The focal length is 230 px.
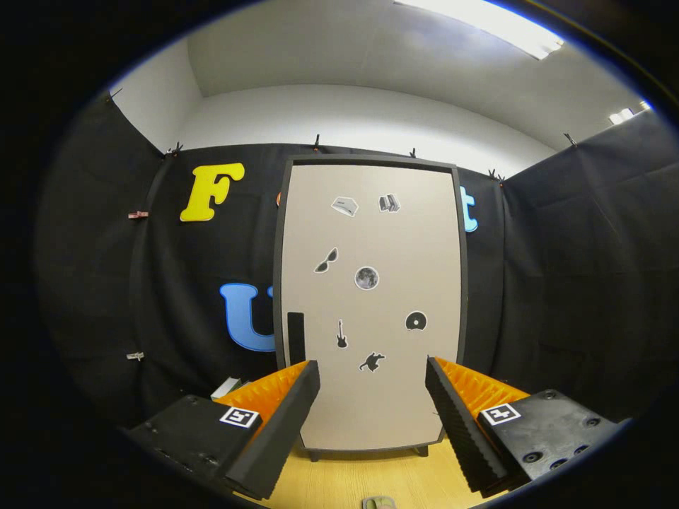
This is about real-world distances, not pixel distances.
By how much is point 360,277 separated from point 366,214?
0.138 metres

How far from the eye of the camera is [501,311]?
94.4 cm

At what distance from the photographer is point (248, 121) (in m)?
1.164

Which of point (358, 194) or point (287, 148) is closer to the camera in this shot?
point (358, 194)

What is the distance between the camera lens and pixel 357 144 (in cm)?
122.6

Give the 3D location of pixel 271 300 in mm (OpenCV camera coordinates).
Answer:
(-270, 202, 861)

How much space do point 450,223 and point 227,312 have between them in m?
0.872

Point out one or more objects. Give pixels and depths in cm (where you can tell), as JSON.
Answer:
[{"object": "wooden table", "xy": [367, 481]}, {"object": "dark vertical handle", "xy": [296, 337], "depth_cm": 39.7}]

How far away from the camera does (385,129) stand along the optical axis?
49.84 inches

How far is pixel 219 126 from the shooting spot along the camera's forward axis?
1137 mm

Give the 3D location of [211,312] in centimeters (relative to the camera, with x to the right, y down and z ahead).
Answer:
(-54.6, 26.8, 84.3)

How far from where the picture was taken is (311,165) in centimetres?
45.8

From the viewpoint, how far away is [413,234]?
42.5 centimetres

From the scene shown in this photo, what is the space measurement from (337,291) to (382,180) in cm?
26.9

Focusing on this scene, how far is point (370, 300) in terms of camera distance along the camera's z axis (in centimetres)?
40.8

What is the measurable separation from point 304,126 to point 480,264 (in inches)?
53.31

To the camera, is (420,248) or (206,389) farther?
(206,389)

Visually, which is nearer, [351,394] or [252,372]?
[351,394]
